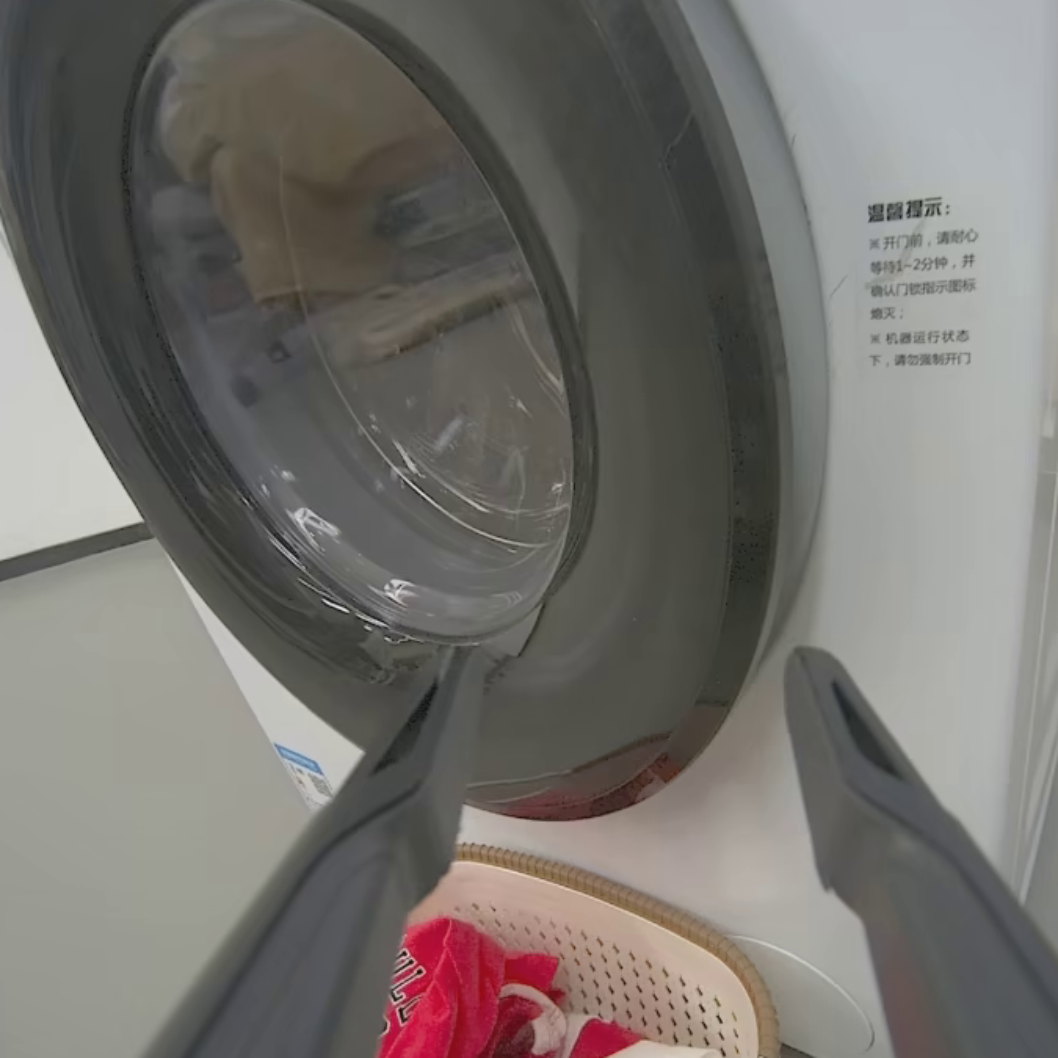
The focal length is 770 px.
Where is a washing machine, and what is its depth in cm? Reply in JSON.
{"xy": [569, 284], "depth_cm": 24.4}
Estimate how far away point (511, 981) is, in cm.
48.9
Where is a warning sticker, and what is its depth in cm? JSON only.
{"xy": [304, 770], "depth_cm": 70.6}
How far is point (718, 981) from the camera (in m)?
0.450
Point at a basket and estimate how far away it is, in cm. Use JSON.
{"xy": [660, 978], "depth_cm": 48.8}
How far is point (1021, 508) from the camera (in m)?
0.247
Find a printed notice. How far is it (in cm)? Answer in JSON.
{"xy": [925, 292], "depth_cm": 22.9}
